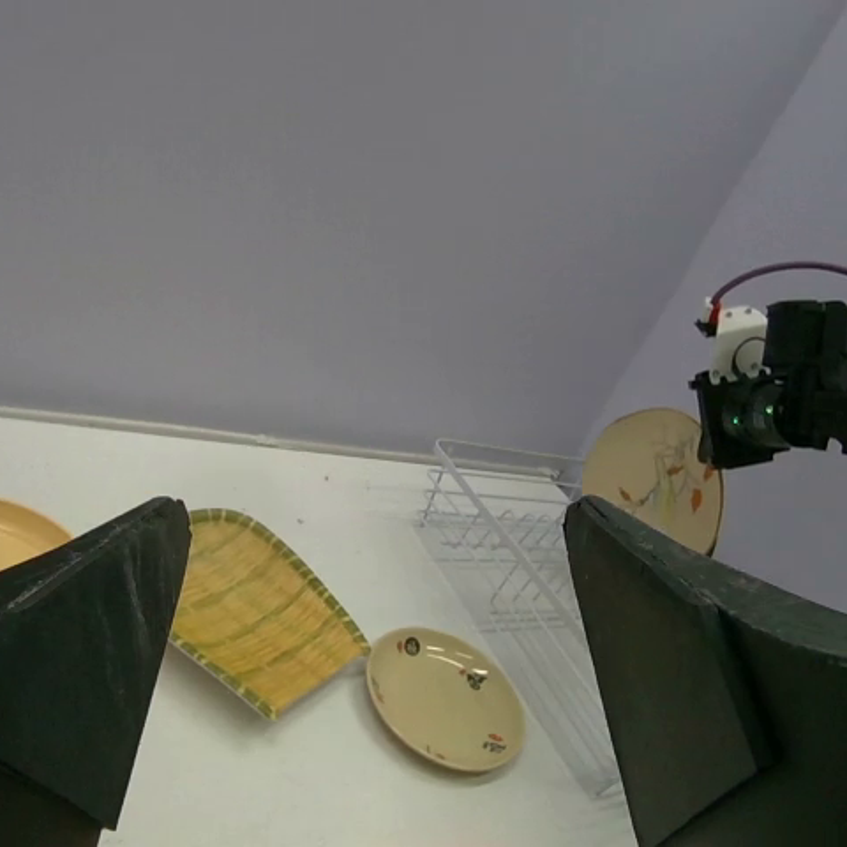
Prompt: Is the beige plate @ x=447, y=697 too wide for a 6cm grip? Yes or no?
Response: Yes.

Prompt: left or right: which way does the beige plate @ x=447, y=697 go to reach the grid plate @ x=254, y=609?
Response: Left.

